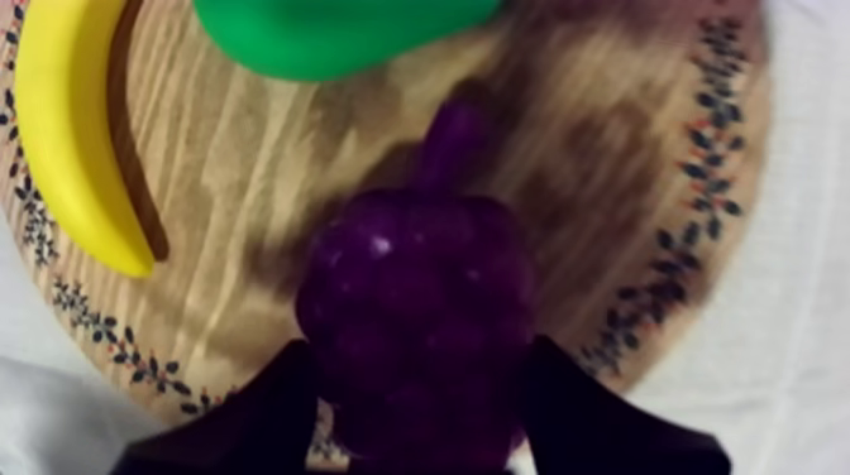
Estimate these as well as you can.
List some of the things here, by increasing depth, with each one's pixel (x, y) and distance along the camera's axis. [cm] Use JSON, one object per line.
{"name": "yellow toy banana", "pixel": [61, 81], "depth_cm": 11.7}
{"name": "round wooden board", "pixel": [629, 158], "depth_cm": 14.9}

